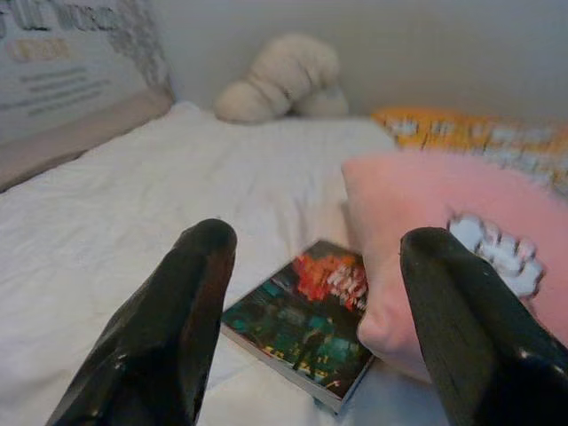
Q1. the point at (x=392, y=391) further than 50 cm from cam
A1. No.

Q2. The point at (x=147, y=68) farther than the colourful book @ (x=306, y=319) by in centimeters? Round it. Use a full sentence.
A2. Relative to the colourful book @ (x=306, y=319), the point at (x=147, y=68) is further back by 84 cm.

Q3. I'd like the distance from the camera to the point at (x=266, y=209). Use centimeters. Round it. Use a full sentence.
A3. The distance between the camera and the point at (x=266, y=209) comes out to 64 cm.

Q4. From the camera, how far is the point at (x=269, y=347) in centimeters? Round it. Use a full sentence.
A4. Measured from the camera, the point at (x=269, y=347) is 34 cm away.

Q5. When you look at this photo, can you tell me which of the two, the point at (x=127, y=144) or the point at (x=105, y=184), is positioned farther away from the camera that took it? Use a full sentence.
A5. Of the point at (x=127, y=144) and the point at (x=105, y=184), the one sitting further away is the point at (x=127, y=144).

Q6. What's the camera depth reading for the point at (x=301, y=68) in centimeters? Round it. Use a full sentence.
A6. From where the picture was taken, the point at (x=301, y=68) is about 120 cm away.

